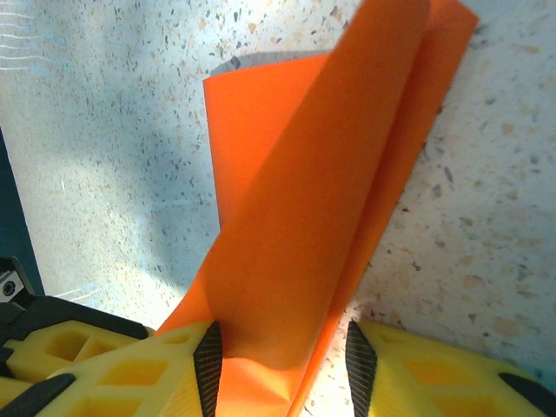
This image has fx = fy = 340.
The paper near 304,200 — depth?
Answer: 3.2 in
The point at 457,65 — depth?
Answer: 2.4 in
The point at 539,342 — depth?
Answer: 2.5 in
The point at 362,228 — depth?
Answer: 3.2 in
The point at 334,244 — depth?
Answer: 3.2 in
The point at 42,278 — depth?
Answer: 22.6 in
